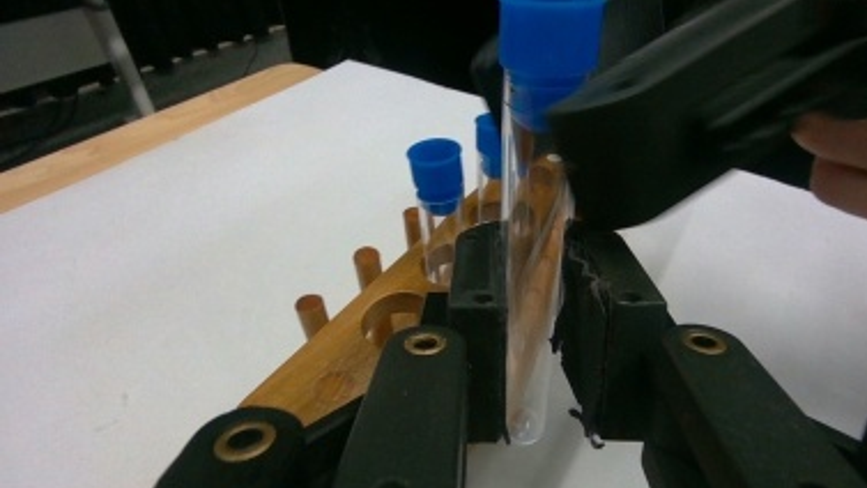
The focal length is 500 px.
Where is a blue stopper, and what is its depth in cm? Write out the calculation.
Pixel: (431, 153)
Opposite edges: (433, 138), (438, 214)
Size in the image = √((438 - 433)² + (214 - 138)²) = 76 px
True size ≈ 2.3 cm
Distance = focal length · true size / size in the image = 500 · 2.3 / 76 = 15.1 cm
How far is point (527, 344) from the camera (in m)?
0.095
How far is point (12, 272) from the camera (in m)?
0.279
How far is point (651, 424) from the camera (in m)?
0.077
